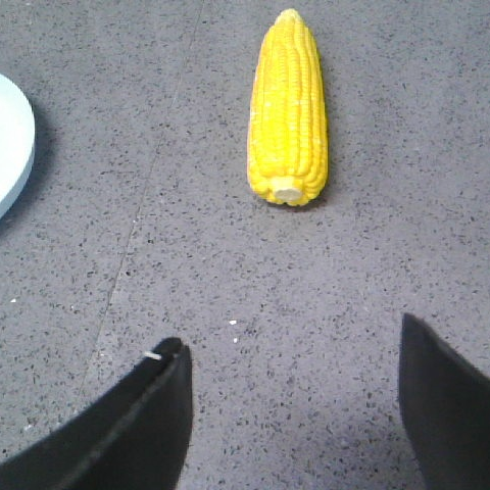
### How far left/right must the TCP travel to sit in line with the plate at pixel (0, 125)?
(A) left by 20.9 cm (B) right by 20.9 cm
A

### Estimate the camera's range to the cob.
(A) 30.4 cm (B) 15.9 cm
A

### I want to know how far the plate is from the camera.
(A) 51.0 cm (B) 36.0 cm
B

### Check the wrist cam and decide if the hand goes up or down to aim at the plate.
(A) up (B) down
A

